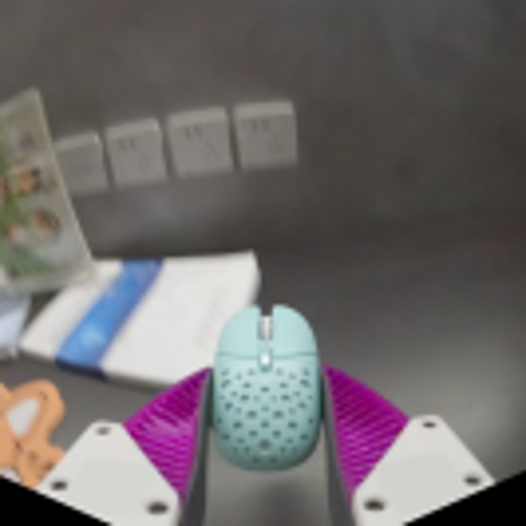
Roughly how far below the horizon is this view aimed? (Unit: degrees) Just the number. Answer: 31
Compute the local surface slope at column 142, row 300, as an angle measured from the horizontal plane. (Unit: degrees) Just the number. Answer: 2
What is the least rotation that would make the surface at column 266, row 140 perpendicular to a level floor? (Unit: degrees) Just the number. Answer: 1
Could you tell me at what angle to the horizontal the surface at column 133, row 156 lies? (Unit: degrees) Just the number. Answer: 89
